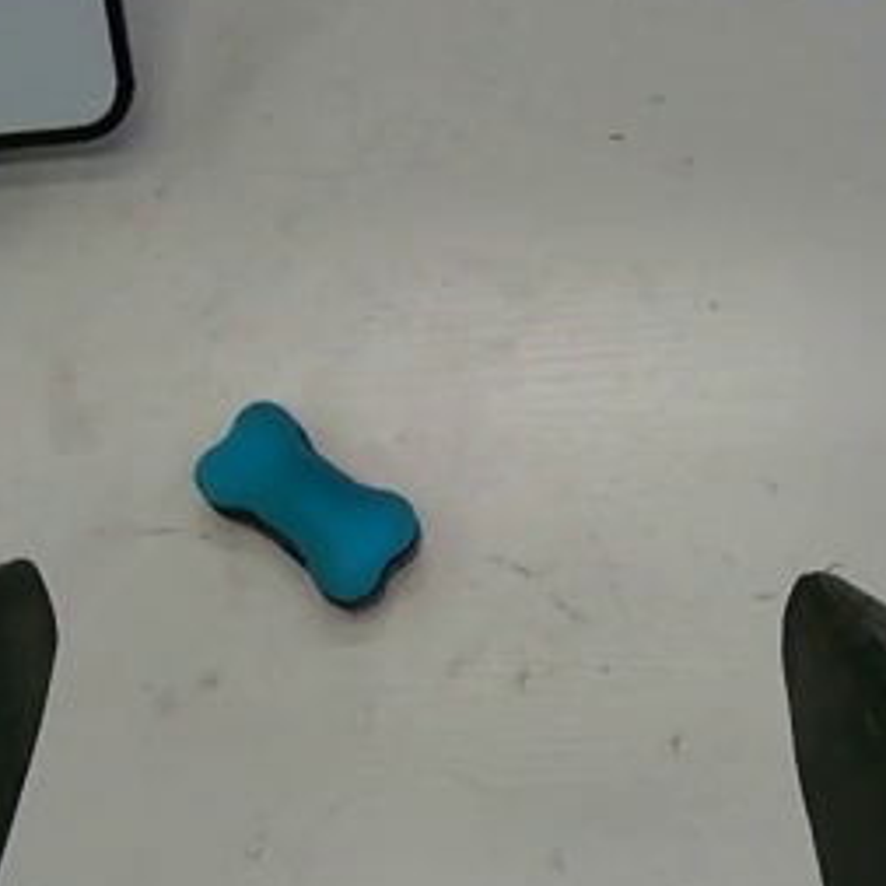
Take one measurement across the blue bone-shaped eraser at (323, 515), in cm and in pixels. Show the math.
True size: about 7.0 cm
Endpoints: (225, 437), (393, 570)
Apparent size = sqrt((393 - 225)^2 + (570 - 437)^2) = 214 px
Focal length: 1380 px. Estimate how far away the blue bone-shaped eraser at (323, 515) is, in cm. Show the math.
Depth = focal length * true size / apparent size = 1380 * 7.0 / 214 = 45.1 cm
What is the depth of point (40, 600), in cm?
15.0
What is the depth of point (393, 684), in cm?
43.7
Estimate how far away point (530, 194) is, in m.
0.49
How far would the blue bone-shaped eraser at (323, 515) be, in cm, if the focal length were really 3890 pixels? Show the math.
Depth = focal length * true size / apparent size = 3890 * 7.0 / 214 = 127.2 cm
